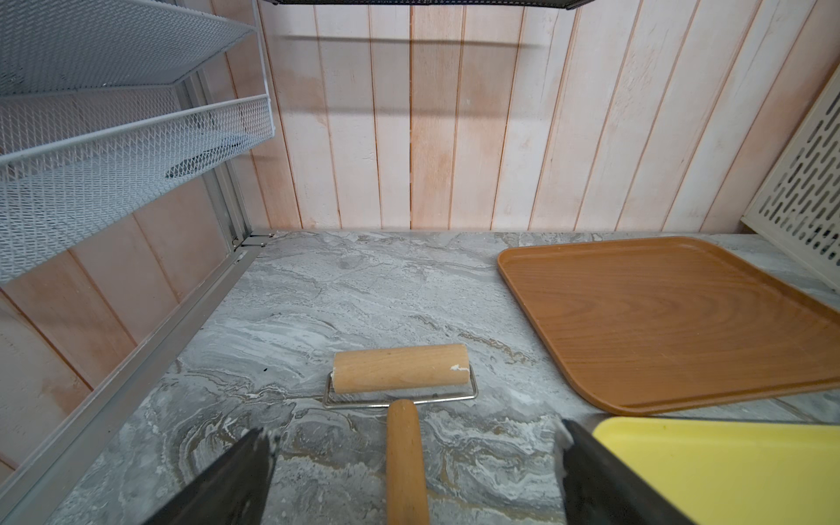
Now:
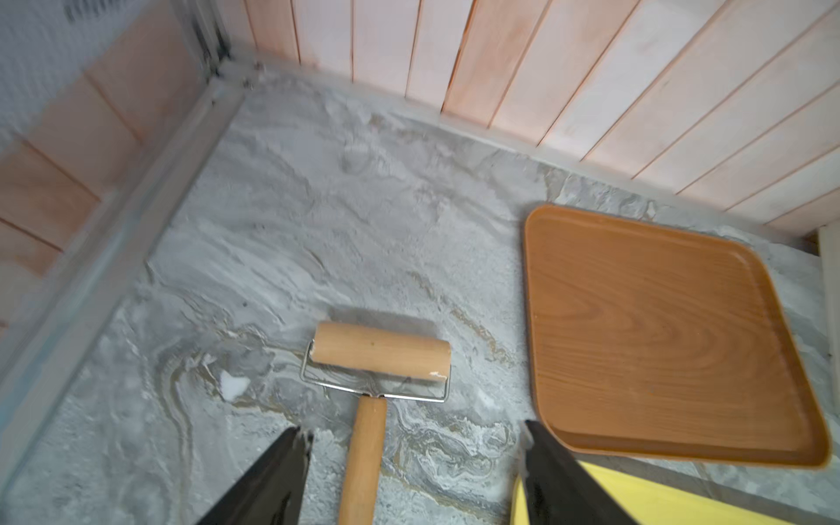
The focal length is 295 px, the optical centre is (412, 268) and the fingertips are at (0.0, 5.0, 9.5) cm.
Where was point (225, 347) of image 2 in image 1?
[246, 407]
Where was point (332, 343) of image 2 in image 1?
[350, 361]
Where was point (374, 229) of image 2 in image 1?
[375, 295]
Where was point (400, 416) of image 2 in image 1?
[435, 432]
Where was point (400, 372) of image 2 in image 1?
[421, 377]
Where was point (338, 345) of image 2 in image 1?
[356, 361]
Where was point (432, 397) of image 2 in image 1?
[461, 395]
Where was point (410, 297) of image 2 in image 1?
[417, 332]
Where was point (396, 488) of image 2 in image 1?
[453, 510]
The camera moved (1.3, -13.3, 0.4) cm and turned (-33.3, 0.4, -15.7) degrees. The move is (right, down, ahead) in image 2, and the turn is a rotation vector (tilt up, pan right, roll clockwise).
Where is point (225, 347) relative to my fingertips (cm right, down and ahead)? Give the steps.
Same point in image 1: (246, 407)
Lens distortion: small
With the camera's turn undone = (246, 407) rotated by (33.3, -0.4, 15.7) degrees = (245, 181)
Shift in y = 181 - 347 = -166 px
Pixels from centre = 181 - 268 = -87 px
Depth = (focal length * move down - pixels from centre * move ahead) / shift = (295 * (-13.3) - (-87) * 0.4) / (-166) = (-3923.5 - (-34.8)) / (-166) = -3888.7 / (-166) = 23.4 cm
Right of the camera ≈ -14.9 cm
Down from the camera ≈ 5.8 cm
From the fingertips = (right, down, depth) - fingertips = (-14.9, 5.8, 23.4) - (0.0, 5.0, 9.5) = (-14.9, 0.8, 13.9) cm
Between the fingers? no
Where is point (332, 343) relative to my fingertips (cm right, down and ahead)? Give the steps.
Same point in image 1: (350, 361)
Lens distortion: small
With the camera's turn undone = (350, 361) rotated by (33.3, -0.4, 15.7) degrees = (348, 166)
Shift in y = 166 - 343 = -177 px
Pixels from centre = 166 - 268 = -102 px
Depth = (focal length * move down - pixels from centre * move ahead) / shift = (295 * (-13.3) - (-102) * 0.4) / (-177) = (-3923.5 - (-40.8)) / (-177) = -3882.7 / (-177) = 21.9 cm
Right of the camera ≈ -6.0 cm
Down from the camera ≈ 5.2 cm
From the fingertips = (right, down, depth) - fingertips = (-6.0, 5.2, 21.9) - (0.0, 5.0, 9.5) = (-6.0, 0.2, 12.4) cm
Between the fingers? no
